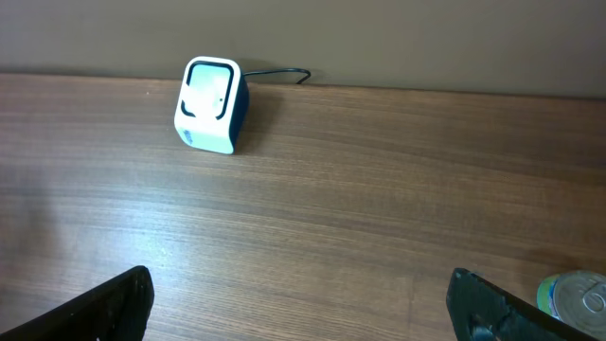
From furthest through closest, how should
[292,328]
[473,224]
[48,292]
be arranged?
[48,292], [473,224], [292,328]

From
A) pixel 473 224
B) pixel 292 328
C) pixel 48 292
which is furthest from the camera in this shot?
pixel 48 292

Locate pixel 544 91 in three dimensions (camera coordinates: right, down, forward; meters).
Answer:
(0.381, -0.122, 0.472)

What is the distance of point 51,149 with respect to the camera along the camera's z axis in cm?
53.6

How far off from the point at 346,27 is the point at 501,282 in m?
0.385

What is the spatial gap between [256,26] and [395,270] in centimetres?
38.9

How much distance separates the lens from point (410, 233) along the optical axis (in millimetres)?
409

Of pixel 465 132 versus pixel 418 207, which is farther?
pixel 465 132

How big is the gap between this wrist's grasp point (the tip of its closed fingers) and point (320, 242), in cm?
33.2

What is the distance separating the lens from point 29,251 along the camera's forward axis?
462 mm

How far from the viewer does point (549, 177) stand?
0.418 metres

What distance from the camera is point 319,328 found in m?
0.376

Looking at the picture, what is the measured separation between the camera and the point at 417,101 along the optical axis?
1.610ft

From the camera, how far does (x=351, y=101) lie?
0.505 m

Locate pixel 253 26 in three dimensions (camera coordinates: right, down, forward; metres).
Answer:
(-0.068, -0.208, 0.446)

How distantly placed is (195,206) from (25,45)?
0.463 m

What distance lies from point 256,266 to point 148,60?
414 mm

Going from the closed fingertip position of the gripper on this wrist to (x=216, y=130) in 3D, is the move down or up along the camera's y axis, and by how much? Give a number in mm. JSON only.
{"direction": "up", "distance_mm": 92}

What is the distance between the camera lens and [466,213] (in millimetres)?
411

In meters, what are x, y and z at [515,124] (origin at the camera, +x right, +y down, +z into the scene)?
(0.323, -0.068, 0.456)

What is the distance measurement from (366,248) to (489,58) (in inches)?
12.57

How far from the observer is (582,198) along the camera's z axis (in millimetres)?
402

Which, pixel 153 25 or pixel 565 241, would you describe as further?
pixel 153 25

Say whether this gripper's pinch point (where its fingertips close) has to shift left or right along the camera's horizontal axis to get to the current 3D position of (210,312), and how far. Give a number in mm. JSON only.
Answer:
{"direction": "left", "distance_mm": 116}

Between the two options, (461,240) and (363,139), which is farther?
(363,139)

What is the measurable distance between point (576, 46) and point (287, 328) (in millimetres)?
517

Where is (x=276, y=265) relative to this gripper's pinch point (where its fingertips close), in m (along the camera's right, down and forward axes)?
(-0.032, 0.094, 0.318)
